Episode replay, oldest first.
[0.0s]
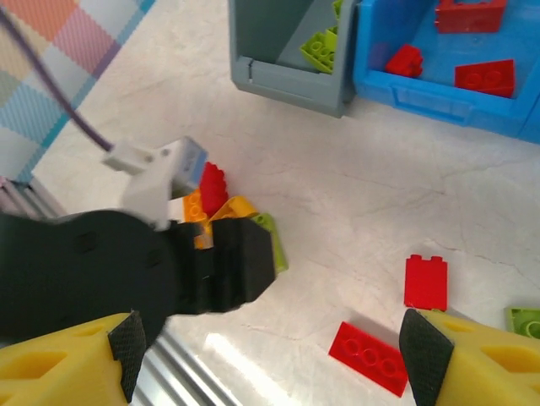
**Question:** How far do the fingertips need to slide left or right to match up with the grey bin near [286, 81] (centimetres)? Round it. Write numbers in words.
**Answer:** right by two centimetres

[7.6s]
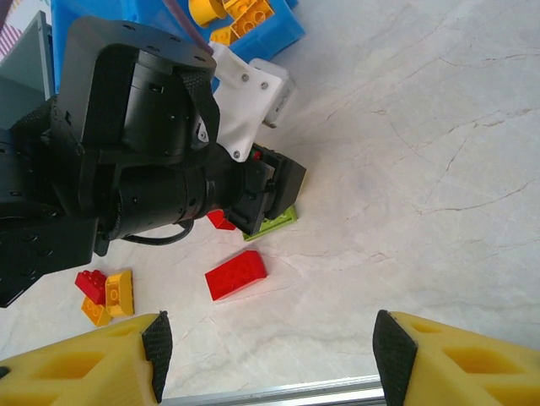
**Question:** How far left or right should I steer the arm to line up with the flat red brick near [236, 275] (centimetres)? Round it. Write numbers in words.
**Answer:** left by three centimetres

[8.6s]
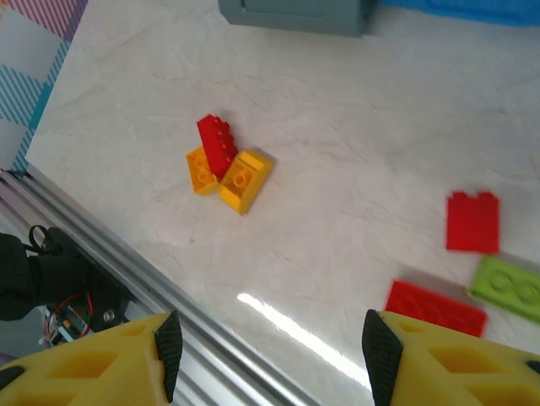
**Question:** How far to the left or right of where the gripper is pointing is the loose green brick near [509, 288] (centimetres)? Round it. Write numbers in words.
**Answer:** right by seventeen centimetres

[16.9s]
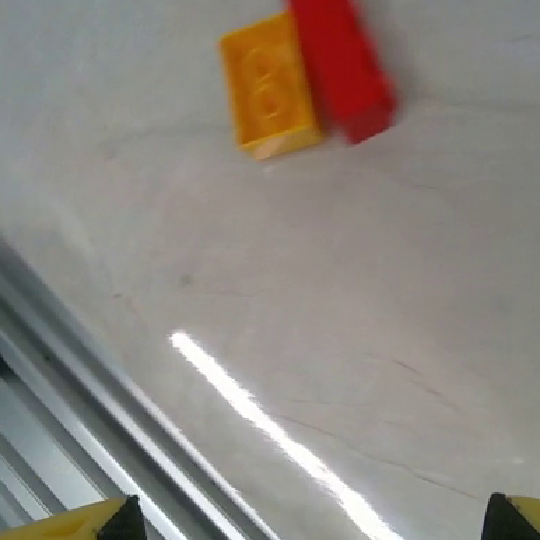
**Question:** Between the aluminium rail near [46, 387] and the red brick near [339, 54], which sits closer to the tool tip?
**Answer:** the red brick

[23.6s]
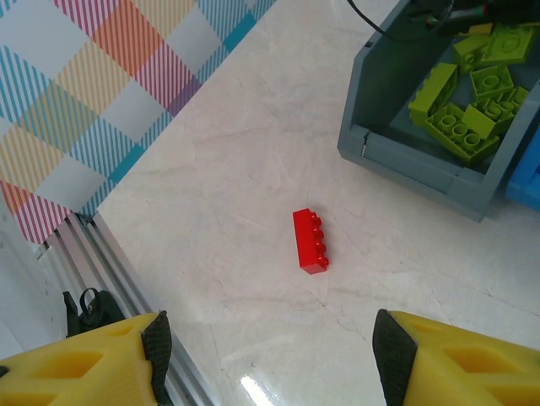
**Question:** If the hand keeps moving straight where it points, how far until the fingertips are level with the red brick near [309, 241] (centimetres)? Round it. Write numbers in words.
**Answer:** twenty-three centimetres

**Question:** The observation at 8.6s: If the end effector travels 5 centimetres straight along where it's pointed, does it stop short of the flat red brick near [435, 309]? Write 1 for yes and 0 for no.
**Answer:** 1

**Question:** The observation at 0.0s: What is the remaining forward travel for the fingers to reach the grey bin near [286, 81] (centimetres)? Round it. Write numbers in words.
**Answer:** thirty-two centimetres

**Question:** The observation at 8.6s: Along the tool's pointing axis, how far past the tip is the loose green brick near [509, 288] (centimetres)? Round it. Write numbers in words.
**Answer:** eleven centimetres

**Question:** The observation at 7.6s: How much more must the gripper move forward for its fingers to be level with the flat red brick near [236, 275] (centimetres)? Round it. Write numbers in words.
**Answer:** twenty-one centimetres

